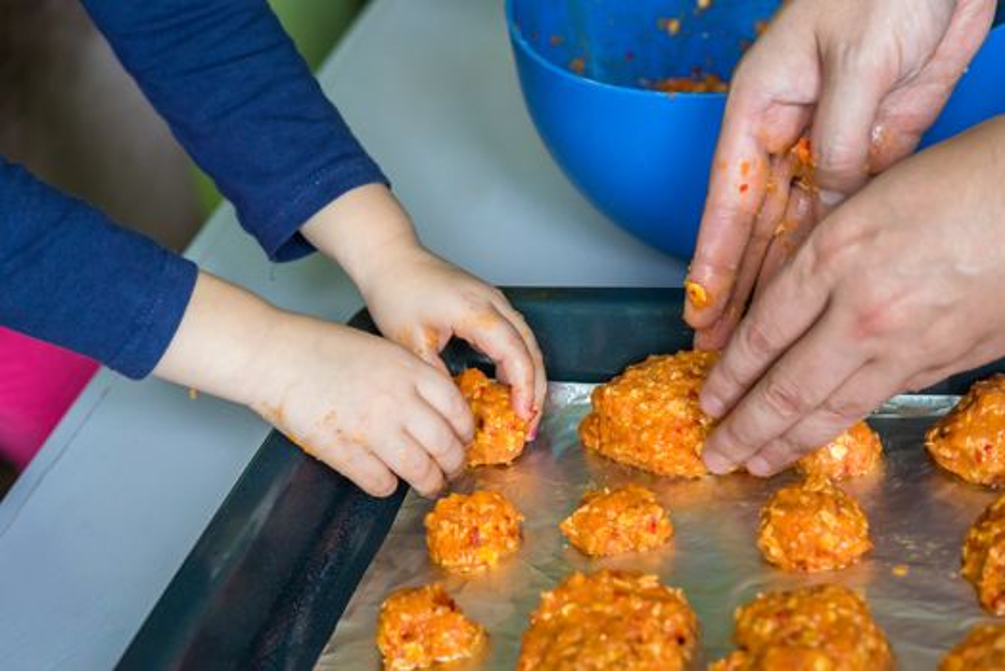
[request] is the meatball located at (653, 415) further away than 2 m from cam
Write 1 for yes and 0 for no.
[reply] 0
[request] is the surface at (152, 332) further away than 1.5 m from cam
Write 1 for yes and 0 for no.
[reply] 0
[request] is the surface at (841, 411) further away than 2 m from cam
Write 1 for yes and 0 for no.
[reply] 0
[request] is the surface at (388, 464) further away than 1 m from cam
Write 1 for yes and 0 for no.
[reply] 0
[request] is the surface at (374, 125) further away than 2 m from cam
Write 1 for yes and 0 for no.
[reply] 0
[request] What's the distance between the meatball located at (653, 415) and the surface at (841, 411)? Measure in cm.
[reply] 8.9
